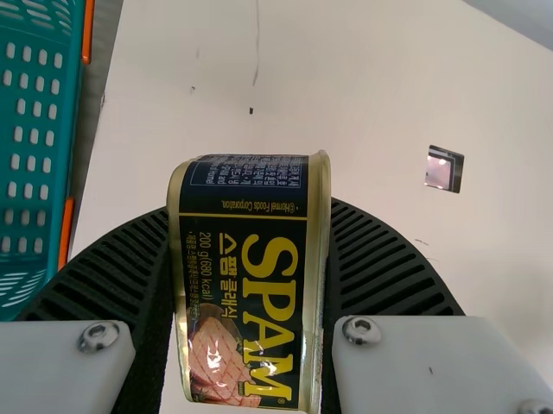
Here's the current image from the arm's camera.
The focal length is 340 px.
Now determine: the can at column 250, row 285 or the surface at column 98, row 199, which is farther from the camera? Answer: the surface at column 98, row 199
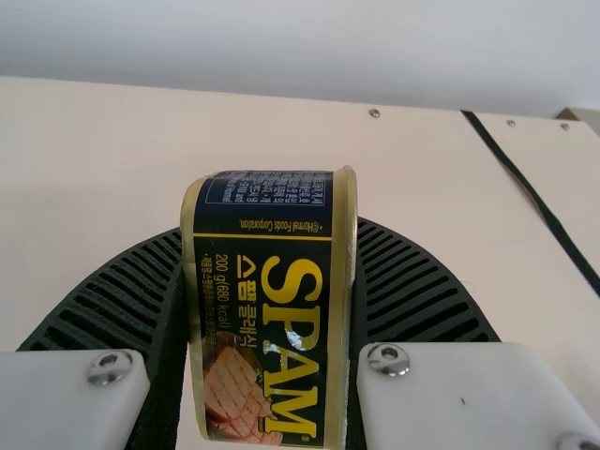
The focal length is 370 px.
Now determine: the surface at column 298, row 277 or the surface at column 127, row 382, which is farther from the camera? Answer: the surface at column 298, row 277
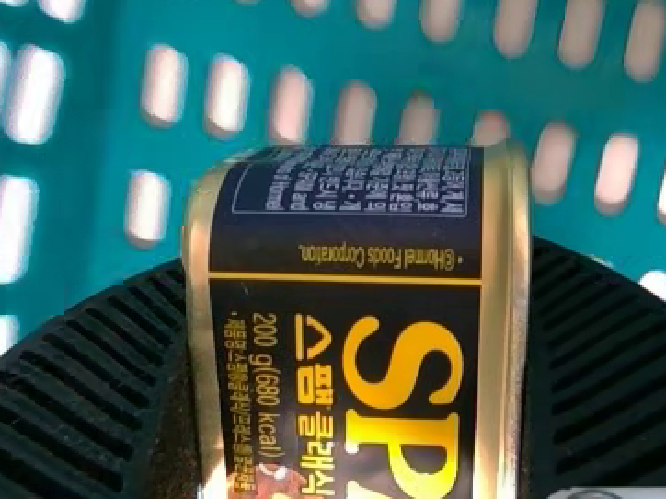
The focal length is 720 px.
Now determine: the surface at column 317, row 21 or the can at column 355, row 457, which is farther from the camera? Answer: the surface at column 317, row 21
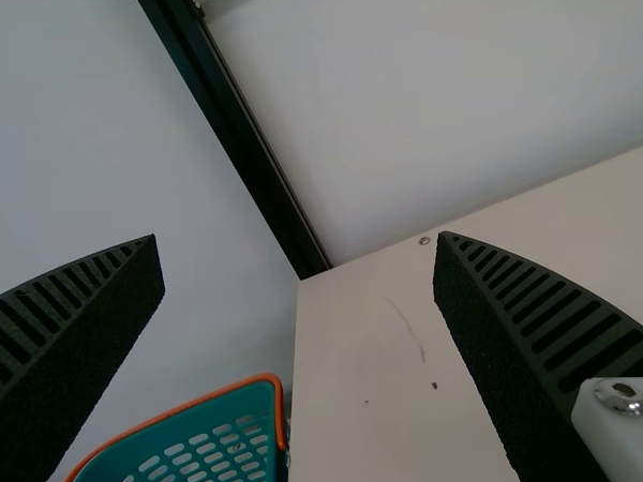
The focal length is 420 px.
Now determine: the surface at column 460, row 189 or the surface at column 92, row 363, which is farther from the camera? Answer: the surface at column 460, row 189
